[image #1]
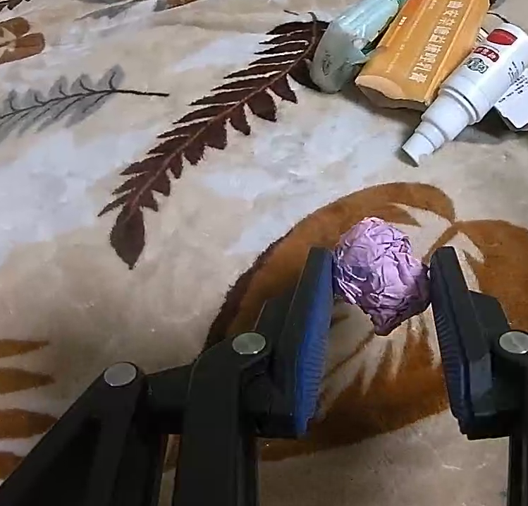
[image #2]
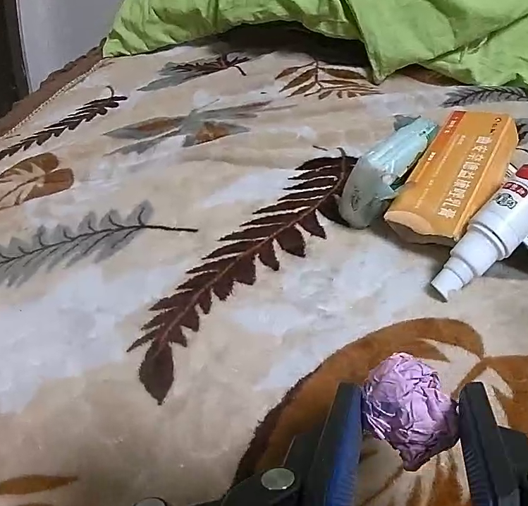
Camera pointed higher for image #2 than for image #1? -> yes
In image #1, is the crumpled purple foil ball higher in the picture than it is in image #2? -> yes
